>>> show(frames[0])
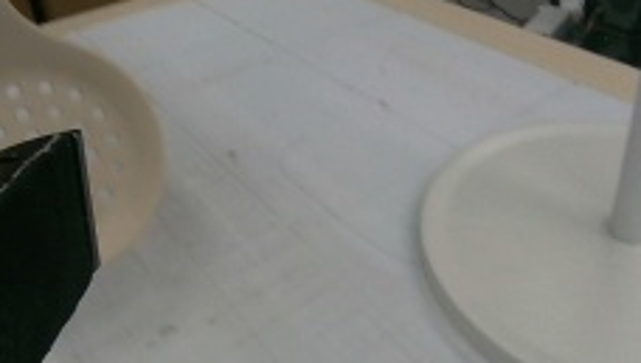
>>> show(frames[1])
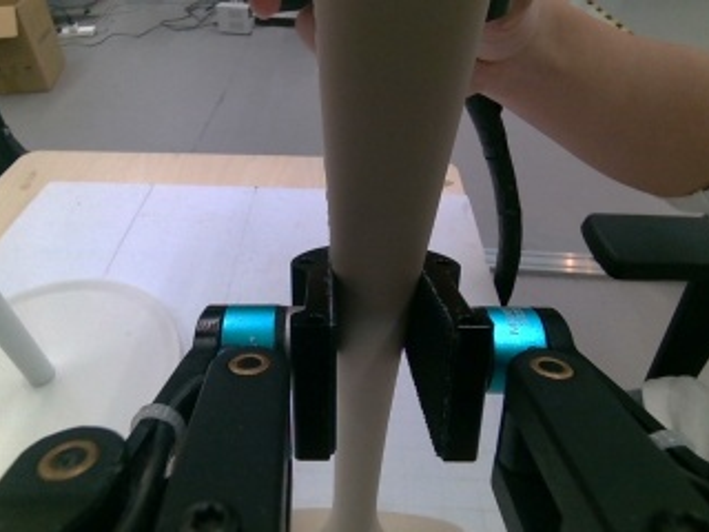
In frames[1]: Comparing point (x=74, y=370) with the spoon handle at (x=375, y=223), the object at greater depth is point (x=74, y=370).
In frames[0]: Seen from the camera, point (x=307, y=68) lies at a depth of 50.4 cm.
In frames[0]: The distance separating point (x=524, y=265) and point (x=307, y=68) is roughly 27.1 cm.
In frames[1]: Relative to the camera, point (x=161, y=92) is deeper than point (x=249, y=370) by 201.7 cm.
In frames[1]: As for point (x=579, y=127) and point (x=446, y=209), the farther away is point (x=446, y=209).
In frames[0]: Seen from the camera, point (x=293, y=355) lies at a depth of 27.8 cm.
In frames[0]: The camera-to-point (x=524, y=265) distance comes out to 29.4 cm.
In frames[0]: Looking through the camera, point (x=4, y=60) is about 23.7 cm away.
